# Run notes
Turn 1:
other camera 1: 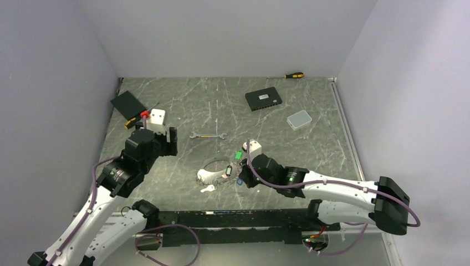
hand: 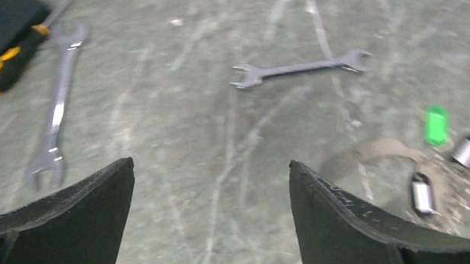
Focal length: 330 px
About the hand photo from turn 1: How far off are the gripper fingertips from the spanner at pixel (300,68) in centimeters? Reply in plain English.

29.2 cm away.

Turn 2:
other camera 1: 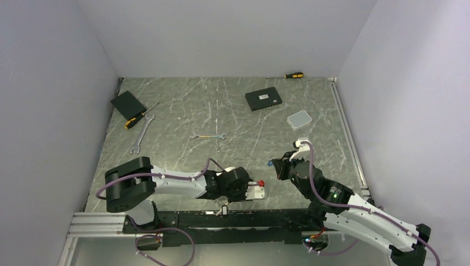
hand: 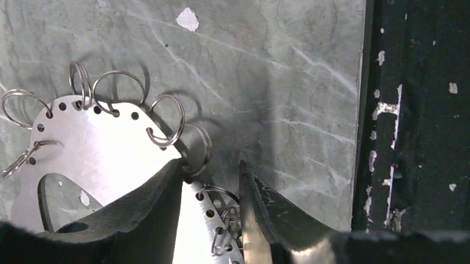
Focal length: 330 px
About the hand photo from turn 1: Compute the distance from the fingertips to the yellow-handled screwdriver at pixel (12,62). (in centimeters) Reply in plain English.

Around 37.0 cm, I'd say.

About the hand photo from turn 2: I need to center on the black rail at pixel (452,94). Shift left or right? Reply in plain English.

Right, no doubt.

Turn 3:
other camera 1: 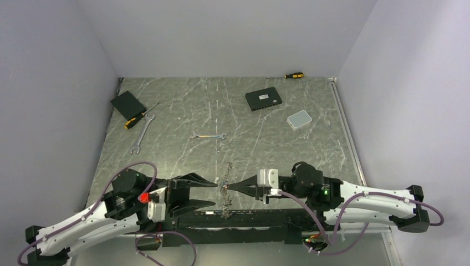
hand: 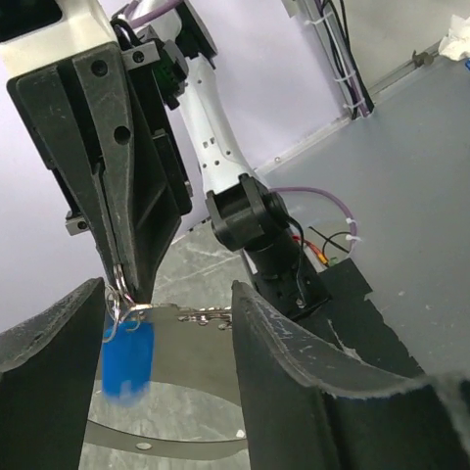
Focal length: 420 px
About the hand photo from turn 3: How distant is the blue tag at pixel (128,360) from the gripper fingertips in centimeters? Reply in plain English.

Roughly 4.9 cm.

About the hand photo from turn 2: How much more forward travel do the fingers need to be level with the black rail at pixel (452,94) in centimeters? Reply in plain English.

Around 1.1 cm forward.

